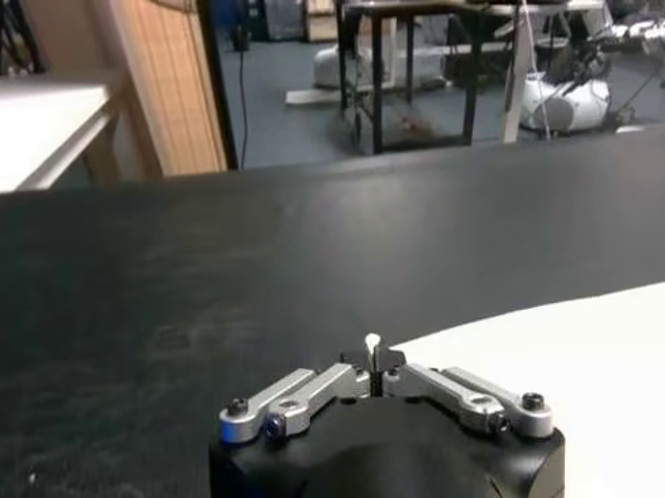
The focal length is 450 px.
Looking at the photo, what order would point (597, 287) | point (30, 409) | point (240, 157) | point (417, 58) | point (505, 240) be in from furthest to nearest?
point (417, 58)
point (240, 157)
point (505, 240)
point (597, 287)
point (30, 409)

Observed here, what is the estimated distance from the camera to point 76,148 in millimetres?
672

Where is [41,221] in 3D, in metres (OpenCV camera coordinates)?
(-0.239, -0.023, 0.375)

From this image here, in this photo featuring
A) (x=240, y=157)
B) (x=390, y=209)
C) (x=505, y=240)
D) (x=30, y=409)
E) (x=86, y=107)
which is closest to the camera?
(x=30, y=409)

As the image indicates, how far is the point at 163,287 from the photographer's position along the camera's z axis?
0.962 feet

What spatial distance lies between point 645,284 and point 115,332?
0.318m

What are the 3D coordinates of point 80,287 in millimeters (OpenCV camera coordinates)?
(-164, 25, 297)

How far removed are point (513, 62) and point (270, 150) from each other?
153.8cm

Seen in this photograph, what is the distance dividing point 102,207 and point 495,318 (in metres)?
0.331

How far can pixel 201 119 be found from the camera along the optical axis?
154.2 cm

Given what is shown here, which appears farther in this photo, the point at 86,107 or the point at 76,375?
the point at 86,107

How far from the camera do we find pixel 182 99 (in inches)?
58.56

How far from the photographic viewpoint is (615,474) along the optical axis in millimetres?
199

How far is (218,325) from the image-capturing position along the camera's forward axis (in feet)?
0.851

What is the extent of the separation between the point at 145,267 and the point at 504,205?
0.274 m

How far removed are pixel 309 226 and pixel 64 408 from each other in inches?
7.51

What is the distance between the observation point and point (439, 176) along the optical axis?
0.397m

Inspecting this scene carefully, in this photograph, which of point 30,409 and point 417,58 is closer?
point 30,409

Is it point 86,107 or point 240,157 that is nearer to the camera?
point 86,107

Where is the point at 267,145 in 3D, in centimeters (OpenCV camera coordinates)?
(-38.7, -62.0, 269.1)

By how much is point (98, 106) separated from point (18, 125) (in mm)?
145

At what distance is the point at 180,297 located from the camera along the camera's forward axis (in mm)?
284

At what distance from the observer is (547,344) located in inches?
9.81
